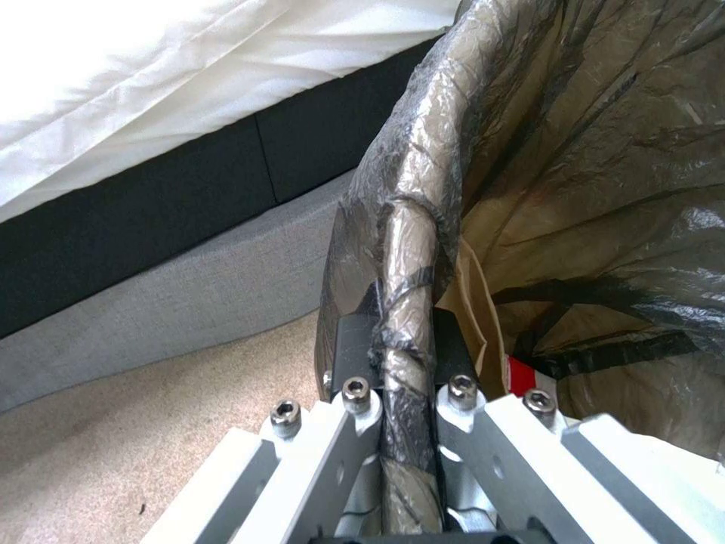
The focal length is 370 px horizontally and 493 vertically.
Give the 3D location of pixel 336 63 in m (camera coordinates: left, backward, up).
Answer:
(0.036, -0.567, 0.246)

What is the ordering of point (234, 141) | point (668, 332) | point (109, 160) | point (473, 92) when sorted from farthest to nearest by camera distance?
1. point (234, 141)
2. point (109, 160)
3. point (668, 332)
4. point (473, 92)

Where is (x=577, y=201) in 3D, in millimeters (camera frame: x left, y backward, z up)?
(-123, -208, 32)

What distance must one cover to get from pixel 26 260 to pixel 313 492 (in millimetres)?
643

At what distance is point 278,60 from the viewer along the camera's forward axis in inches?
20.45

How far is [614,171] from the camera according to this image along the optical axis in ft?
0.640

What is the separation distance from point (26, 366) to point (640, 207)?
867mm

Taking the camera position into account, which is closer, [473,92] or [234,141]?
[473,92]

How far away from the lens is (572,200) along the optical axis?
0.209 metres

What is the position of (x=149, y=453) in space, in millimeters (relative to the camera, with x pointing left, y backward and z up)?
(345, -604, -218)

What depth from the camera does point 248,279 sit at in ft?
2.163

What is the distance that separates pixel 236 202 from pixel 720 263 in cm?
57.8

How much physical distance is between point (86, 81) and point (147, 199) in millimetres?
164

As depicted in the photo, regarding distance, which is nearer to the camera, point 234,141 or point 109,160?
point 109,160

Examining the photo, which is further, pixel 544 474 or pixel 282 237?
pixel 282 237

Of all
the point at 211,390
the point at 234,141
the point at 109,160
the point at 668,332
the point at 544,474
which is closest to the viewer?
the point at 544,474

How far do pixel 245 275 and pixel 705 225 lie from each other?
600mm

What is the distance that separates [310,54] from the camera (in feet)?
1.765

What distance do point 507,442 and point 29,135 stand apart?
1.750 ft

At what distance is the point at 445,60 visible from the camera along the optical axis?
0.400ft

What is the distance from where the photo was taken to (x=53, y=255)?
53.0 cm

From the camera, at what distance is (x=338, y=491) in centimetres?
8.5

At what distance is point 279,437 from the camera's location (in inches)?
3.72
